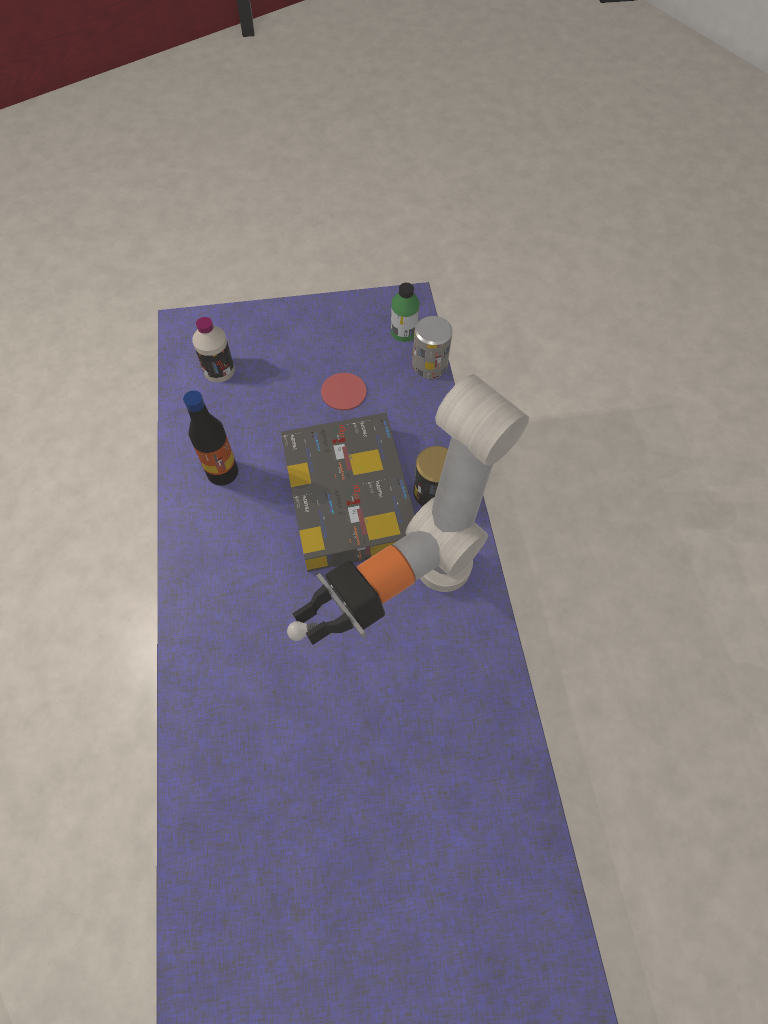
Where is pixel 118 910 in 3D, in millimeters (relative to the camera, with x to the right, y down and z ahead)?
(-600, 901, 1479)

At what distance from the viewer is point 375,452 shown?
3.955 feet

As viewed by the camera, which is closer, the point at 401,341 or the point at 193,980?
the point at 193,980

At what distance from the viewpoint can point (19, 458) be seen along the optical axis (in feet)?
6.621

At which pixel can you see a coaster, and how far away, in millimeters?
(343, 391), 1335 millimeters

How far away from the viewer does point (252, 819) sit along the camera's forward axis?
97.7cm

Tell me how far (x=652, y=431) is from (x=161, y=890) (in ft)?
6.021

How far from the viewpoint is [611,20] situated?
319.7cm

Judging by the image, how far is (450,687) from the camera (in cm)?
106.9

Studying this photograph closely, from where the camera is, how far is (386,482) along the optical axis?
117.7 cm

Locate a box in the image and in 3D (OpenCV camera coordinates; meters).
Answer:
[346,489], at (-0.067, -0.040, 1.169)

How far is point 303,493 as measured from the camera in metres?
1.164

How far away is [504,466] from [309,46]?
7.858 ft

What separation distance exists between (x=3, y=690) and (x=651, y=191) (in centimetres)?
285.6

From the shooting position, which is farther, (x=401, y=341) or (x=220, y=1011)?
(x=401, y=341)

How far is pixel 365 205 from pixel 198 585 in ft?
6.436

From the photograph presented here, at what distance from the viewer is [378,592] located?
0.815 metres

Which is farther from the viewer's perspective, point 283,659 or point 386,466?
point 386,466

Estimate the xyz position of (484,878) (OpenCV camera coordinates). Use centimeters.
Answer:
(14.5, 52.9, 94.6)
